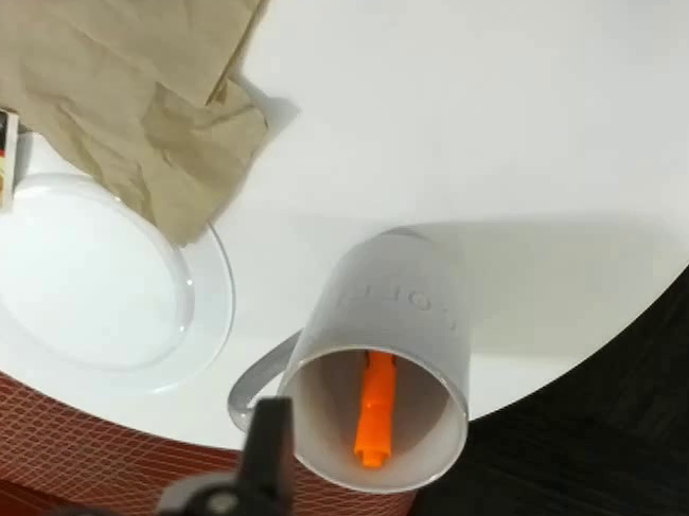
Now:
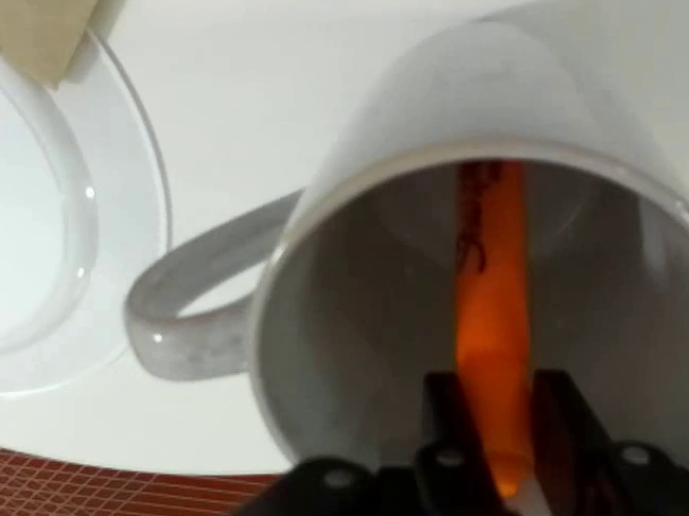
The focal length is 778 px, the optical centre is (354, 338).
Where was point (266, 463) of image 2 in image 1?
hidden
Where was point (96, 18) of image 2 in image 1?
[211, 218]
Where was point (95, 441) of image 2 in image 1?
[169, 422]
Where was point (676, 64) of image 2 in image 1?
[497, 273]
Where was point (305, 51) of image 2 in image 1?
[314, 244]
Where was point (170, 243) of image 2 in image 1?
[231, 324]
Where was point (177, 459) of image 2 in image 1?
[217, 436]
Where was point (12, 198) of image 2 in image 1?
[148, 293]
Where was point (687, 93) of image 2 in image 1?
[502, 286]
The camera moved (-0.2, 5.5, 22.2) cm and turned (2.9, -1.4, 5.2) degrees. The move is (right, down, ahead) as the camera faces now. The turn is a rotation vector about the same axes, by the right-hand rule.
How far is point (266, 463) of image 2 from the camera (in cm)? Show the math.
Same point in image 1: hidden, so can't triangulate
Depth ≈ 32.3 cm
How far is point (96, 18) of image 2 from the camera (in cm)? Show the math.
Same point in image 1: (211, 218)
Lens distortion: small
Without the rotation = (211, 218) rotated by (-2.9, 1.4, -5.2) degrees = (223, 271)
Shift in y = 271 - 18 = 253 px
Pixels from centre = 271 - 338 = -67 px
Depth = (focal length * move down - pixels from centre * move ahead) / shift = (778 * 5.5 - (-67) * 22.2) / 253 = (4279 - (-1487.4)) / 253 = 5766.4 / 253 = 22.8 cm
